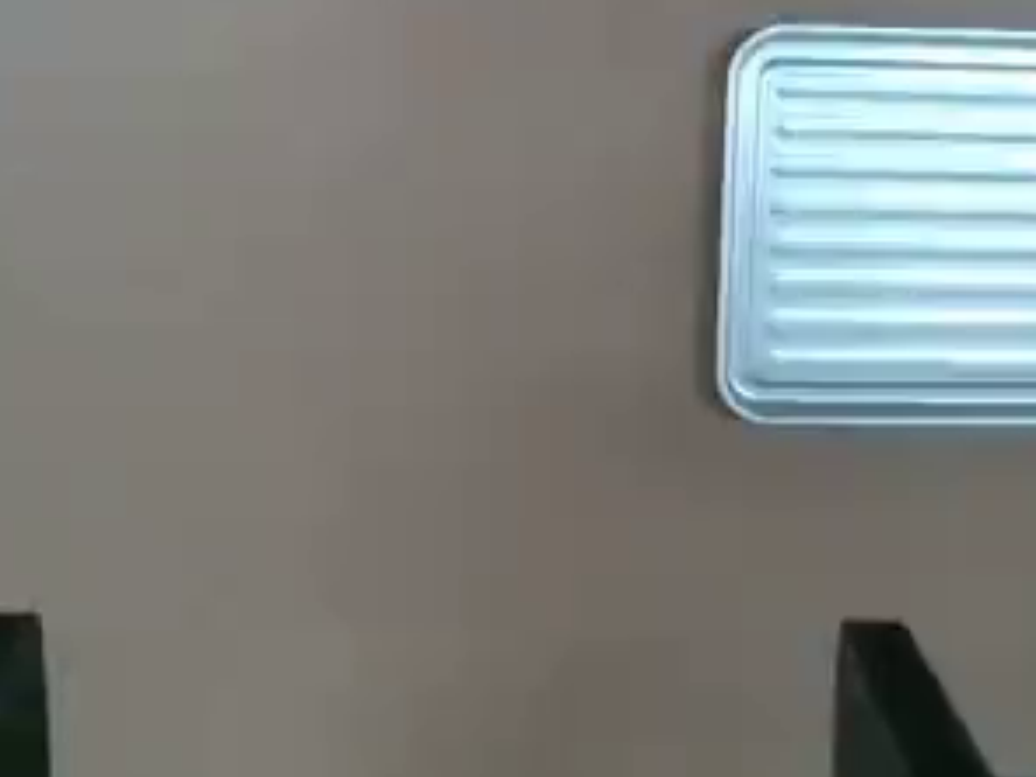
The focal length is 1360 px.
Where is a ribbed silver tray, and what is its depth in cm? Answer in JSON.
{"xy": [974, 218], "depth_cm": 68.6}
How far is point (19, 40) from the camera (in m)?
0.645
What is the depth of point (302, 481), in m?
0.678
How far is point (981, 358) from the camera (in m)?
0.693
